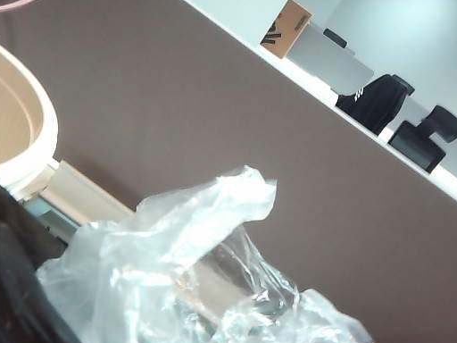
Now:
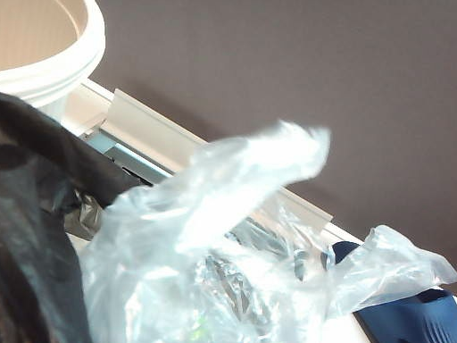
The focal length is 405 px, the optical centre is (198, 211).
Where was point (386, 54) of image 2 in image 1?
[304, 168]
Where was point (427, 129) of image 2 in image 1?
[337, 235]
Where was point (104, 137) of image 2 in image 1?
[42, 202]
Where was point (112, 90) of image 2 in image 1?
[59, 160]
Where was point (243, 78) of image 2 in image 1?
[183, 168]
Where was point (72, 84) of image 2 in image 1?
[19, 187]
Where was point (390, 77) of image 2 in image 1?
[307, 187]
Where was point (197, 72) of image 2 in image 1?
[142, 157]
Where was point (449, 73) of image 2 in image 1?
[355, 191]
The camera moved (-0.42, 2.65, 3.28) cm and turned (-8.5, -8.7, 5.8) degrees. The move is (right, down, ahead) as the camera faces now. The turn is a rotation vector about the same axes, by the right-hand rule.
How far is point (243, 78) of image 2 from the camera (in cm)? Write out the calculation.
In image 1: (183, 168)
Lens distortion: small
Without the rotation = (183, 168) rotated by (8.5, 8.7, -5.8) degrees = (238, 104)
Disparity in y = 104 - 78 = 26 px
Pixels from centre = 104 - 211 = -107 px
Depth = (focal length * move down - pixels from centre * move ahead) / disparity = (405 * 2.65 - (-107) * 3.28) / 26 = (1073.25 - (-350.96)) / 26 = 1424.21 / 26 = 54.8 cm
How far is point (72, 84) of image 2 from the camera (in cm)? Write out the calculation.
In image 1: (19, 187)
Lens distortion: small
Without the rotation = (19, 187) rotated by (8.5, 8.7, -5.8) degrees = (82, 143)
Disparity in y = 143 - 84 = 59 px
Pixels from centre = 143 - 211 = -68 px
Depth = (focal length * move down - pixels from centre * move ahead) / disparity = (405 * 2.65 - (-68) * 3.28) / 59 = (1073.25 - (-223.04)) / 59 = 1296.29 / 59 = 22.0 cm
